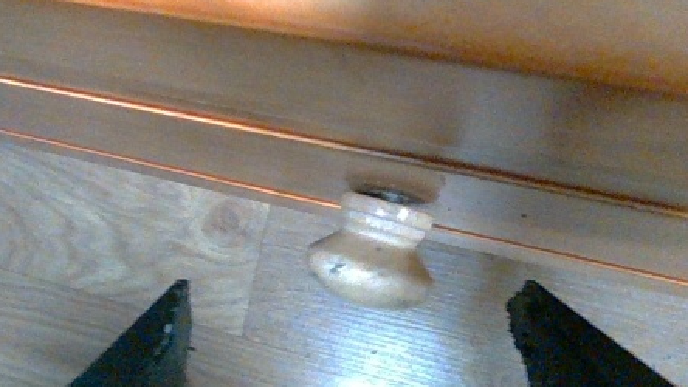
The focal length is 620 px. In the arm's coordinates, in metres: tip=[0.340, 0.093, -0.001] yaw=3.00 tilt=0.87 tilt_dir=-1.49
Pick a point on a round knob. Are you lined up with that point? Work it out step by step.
Round knob: at (372, 251)
Spot straight below the gripper: (354, 303)
Offset right in the image ≈ 0.004 m
Offset up in the image ≈ 0.009 m
Image right, in the arm's axes = (cos(yaw), sin(yaw)) = (cos(3.00), sin(3.00)) = (-0.990, 0.141)
Image up, in the arm's axes = (-sin(yaw), cos(yaw)) = (-0.141, -0.990)
Move = offset right · image right + offset up · image up = 0.004 · (-0.990, 0.141) + 0.009 · (-0.141, -0.990) = (-0.005, -0.008) m
Target = tip + move = (0.340, 0.093) + (-0.005, -0.008) = (0.335, 0.085) m
Length of the move = √((-0.005)² + (-0.008)²) = 0.009 m
Lined up (within 0.02 m)? 0.009 < 0.02, so yes
